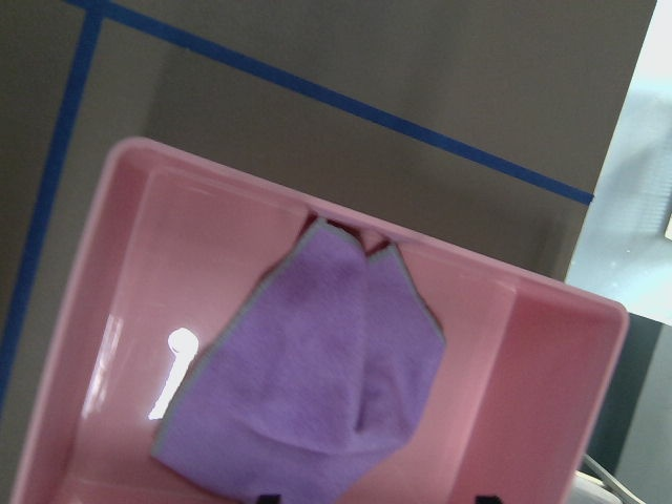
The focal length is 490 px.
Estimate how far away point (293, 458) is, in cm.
36.1
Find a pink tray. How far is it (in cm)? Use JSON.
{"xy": [127, 264], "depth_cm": 31.7}
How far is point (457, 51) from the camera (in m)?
0.365
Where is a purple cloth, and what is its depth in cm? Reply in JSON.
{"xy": [316, 390], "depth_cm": 35.5}
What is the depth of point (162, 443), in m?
0.341
